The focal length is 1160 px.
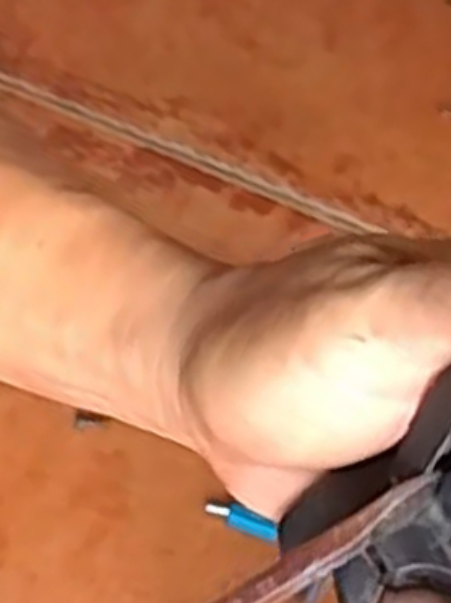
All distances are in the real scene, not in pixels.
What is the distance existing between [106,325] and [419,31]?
72.8 cm

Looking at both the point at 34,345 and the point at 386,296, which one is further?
the point at 34,345

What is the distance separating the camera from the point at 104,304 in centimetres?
28.3

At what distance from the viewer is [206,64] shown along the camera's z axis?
938mm

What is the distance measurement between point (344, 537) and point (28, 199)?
4.85 inches

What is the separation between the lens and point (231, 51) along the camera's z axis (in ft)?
3.076

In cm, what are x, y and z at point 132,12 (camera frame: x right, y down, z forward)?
(-7.7, -24.0, 96.3)

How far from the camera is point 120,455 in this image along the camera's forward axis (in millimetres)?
722

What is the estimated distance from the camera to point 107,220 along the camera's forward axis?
292 millimetres

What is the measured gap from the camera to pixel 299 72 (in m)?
0.927

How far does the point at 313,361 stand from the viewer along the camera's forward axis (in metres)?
0.230

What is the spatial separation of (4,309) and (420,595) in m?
0.126

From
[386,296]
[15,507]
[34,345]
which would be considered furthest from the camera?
[15,507]

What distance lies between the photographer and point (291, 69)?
0.927m

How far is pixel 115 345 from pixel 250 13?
0.712m

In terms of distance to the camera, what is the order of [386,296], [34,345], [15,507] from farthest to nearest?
[15,507]
[34,345]
[386,296]

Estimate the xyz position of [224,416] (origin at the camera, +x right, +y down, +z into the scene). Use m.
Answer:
(0.000, 0.024, 0.247)

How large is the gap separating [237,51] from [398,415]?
2.422 ft

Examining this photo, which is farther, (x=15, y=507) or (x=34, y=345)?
(x=15, y=507)

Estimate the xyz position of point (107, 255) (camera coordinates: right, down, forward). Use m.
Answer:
(-0.029, -0.011, 0.286)

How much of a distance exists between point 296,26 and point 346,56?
0.048m

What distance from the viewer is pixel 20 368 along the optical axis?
0.304 m
